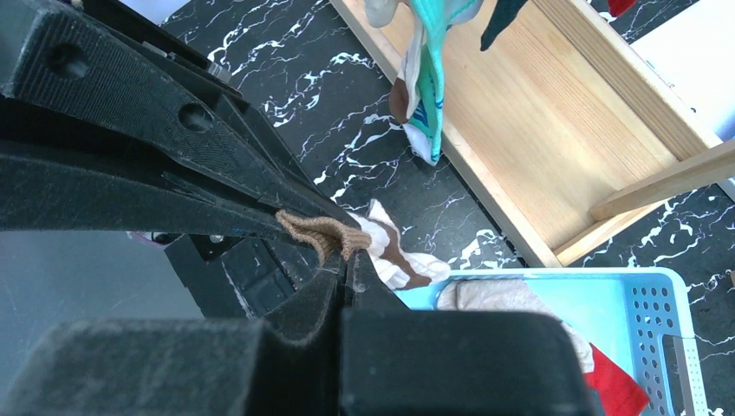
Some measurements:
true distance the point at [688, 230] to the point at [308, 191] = 0.496 meters
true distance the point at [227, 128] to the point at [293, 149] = 0.415 meters
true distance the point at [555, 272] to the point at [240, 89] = 0.482 meters
